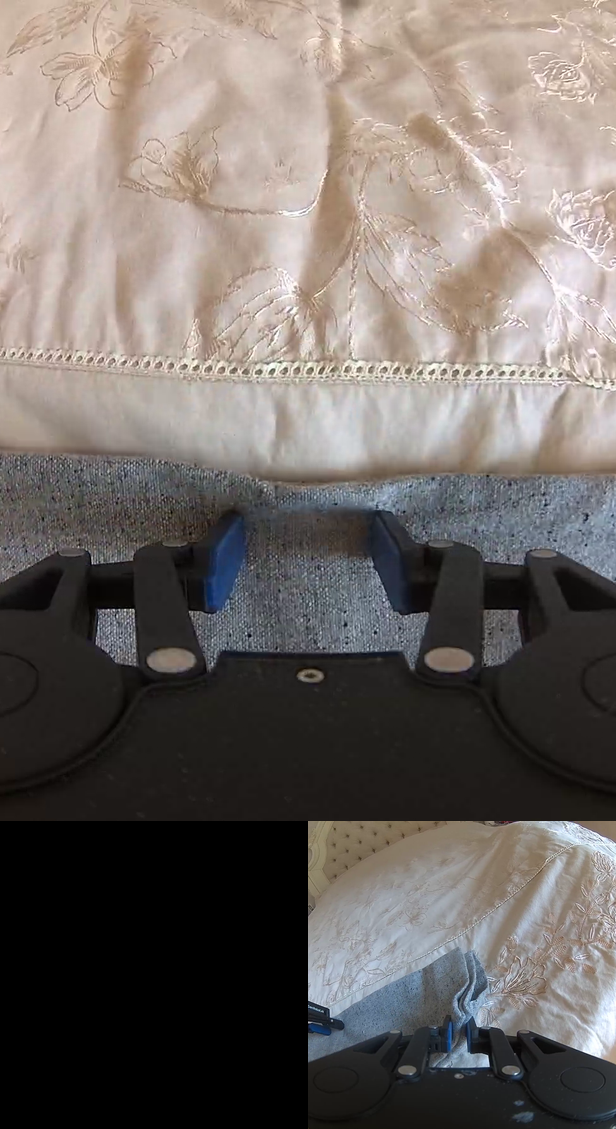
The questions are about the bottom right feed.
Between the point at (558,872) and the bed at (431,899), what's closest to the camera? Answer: Pretty sure it's the point at (558,872).
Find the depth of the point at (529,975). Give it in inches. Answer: Roughly 8.5 in.
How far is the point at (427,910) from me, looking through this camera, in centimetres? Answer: Close to 42.3 cm.
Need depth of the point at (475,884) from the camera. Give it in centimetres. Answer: The point at (475,884) sits about 39.5 cm away.
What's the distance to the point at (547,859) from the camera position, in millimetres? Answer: 236 mm or so.
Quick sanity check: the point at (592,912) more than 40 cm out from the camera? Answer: no
